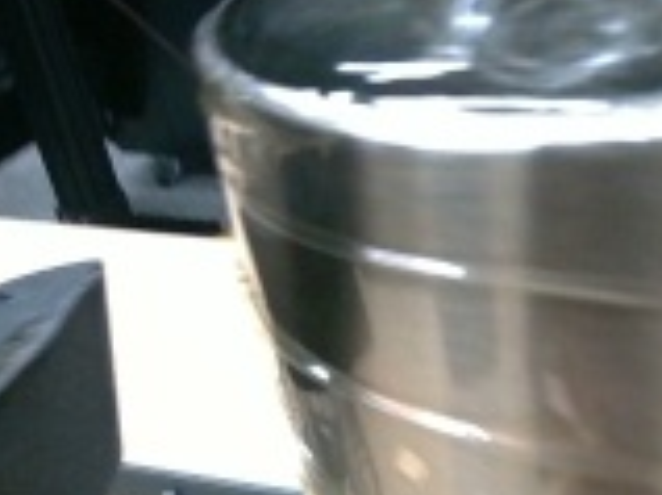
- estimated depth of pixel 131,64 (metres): 1.8
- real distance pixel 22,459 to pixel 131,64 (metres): 1.8
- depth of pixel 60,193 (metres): 1.7
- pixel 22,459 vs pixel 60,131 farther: pixel 60,131
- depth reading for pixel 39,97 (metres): 1.5
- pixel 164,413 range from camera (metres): 0.4
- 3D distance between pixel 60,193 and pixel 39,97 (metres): 0.2
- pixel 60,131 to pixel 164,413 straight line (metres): 1.3
